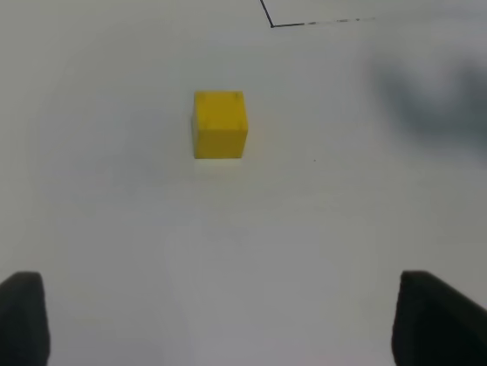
I need the width of the yellow cube near (219, 124). Tell me briefly. Roughly 43 millimeters.
How far off is the yellow cube near (219, 124) from whoever took this picture? Answer in a sentence. The yellow cube near (219, 124) sits about 412 millimeters away.
